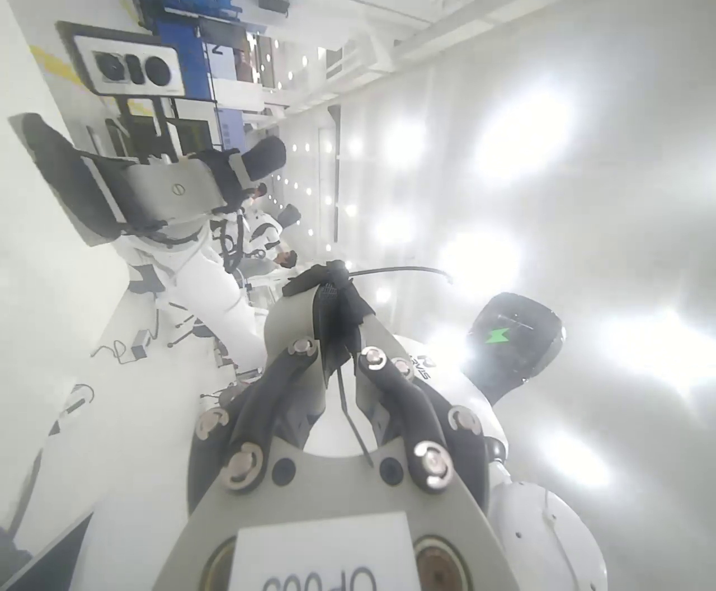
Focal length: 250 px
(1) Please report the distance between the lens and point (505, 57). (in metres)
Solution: about 3.423 metres
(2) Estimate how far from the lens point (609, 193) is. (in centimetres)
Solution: about 277.6 centimetres
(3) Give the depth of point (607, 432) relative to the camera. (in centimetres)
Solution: about 301.9 centimetres
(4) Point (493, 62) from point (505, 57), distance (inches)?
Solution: about 6.0 inches
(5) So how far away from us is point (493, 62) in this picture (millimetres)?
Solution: about 3523 millimetres
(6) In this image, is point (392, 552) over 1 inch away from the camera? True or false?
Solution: true
